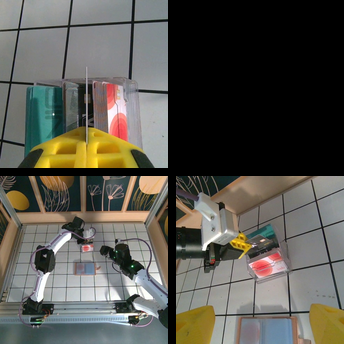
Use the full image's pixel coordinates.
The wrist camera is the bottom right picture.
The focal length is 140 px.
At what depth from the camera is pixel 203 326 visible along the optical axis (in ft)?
0.250

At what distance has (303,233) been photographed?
0.375m

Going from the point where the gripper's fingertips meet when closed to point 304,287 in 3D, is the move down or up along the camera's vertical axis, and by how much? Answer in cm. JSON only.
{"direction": "down", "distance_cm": 2.7}

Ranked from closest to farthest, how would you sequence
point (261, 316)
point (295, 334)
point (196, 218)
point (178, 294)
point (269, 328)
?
1. point (295, 334)
2. point (269, 328)
3. point (261, 316)
4. point (178, 294)
5. point (196, 218)

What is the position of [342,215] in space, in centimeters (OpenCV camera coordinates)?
(20.0, -10.8, 33.4)

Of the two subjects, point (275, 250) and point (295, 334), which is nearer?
point (295, 334)

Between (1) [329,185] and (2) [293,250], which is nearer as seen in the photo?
(2) [293,250]

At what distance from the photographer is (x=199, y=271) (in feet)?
1.910

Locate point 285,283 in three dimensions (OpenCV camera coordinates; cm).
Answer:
(6.3, 5.9, 34.1)

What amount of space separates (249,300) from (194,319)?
320mm

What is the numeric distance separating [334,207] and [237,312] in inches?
14.96

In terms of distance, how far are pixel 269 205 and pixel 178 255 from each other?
374 millimetres

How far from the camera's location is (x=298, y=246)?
0.367 metres

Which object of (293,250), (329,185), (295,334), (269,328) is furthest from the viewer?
(329,185)

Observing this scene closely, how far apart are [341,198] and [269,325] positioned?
1.180ft

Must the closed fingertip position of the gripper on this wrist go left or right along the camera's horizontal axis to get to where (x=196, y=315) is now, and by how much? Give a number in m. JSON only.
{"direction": "left", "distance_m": 0.036}

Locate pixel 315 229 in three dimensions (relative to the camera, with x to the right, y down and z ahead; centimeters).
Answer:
(14.4, -7.8, 35.8)

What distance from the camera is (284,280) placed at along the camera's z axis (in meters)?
0.347

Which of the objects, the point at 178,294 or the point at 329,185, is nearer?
the point at 329,185

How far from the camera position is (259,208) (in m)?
0.533

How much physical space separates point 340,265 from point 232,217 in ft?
0.782

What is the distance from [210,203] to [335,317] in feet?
0.637

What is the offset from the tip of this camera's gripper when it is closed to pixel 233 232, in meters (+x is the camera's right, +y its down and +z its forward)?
(-0.039, -0.075, 0.107)

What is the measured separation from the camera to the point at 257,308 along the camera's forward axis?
35.6 centimetres

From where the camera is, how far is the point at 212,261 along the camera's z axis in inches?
9.36

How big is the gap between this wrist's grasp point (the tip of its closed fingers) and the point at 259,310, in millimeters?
273

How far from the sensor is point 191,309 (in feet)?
1.662
